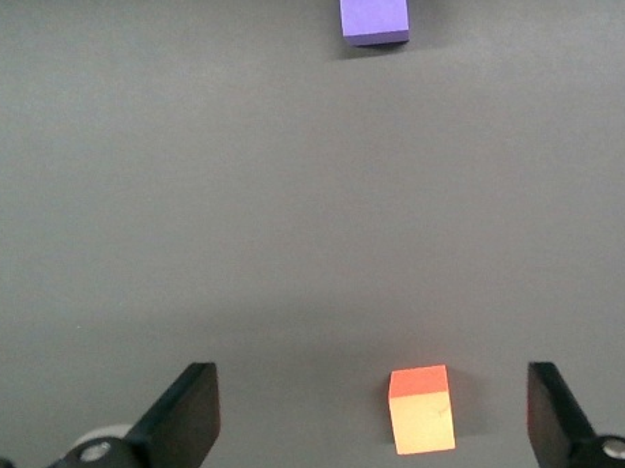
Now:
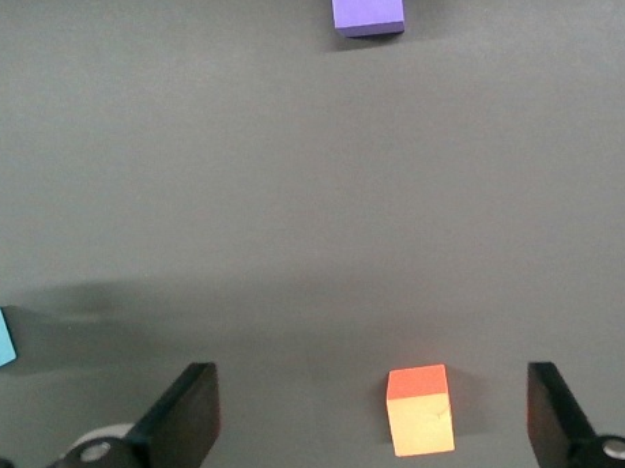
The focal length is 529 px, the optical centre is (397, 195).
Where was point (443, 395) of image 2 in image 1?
[444, 394]
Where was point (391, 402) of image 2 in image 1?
[393, 400]
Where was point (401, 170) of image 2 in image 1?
[404, 174]
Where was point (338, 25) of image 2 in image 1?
[346, 34]
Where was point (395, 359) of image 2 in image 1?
[397, 360]
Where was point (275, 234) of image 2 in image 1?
[282, 236]
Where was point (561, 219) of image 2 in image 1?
[560, 223]
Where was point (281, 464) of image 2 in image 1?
[284, 464]
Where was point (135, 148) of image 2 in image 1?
[148, 152]
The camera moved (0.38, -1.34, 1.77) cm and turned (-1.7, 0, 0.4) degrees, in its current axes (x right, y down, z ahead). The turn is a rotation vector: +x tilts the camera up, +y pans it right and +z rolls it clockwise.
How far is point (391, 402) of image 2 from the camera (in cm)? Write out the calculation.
Same point in image 1: (393, 400)
Lens distortion: small
Without the rotation = (393, 400) rotated by (1.7, 0, -0.4) degrees = (394, 382)
Parallax in y = 382 − 402 = -20 px
Pixels from centre = 382 − 195 = 187 px
Depth = (focal length × move down − pixels from centre × move ahead) / parallax = (529 × (-1.34) − 187 × 1.77) / (-20) = (-708.86 − 330.99) / (-20) = -1039.85 / (-20) = 52.0 cm
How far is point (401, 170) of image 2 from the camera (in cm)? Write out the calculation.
Same point in image 1: (404, 174)
Lens distortion: small
Without the rotation = (404, 174) rotated by (1.7, 0, -0.4) degrees = (404, 158)
Parallax in y = 158 − 170 = -12 px
Pixels from centre = 158 − 195 = -37 px
Depth = (focal length × move down − pixels from centre × move ahead) / parallax = (529 × (-1.34) − (-37) × 1.77) / (-12) = (-708.86 − (-65.49)) / (-12) = -643.37 / (-12) = 53.6 cm
